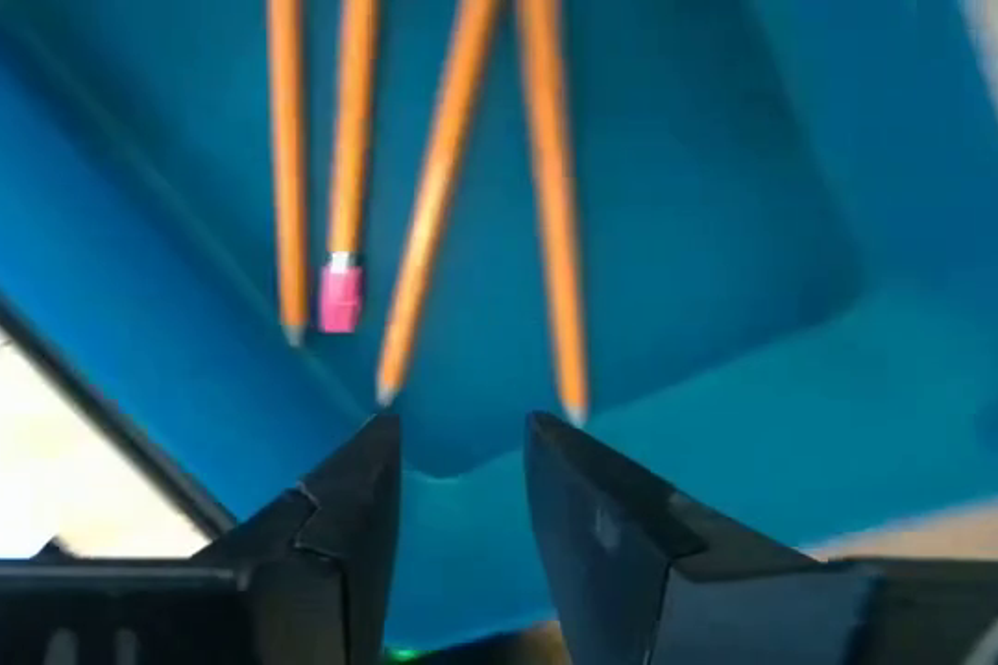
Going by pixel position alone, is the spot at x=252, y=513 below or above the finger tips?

Below

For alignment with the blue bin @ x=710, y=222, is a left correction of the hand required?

No

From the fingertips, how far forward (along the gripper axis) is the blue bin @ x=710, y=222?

7.5cm

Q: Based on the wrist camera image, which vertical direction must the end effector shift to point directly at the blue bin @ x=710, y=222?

Up

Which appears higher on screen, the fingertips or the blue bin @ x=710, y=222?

The blue bin @ x=710, y=222

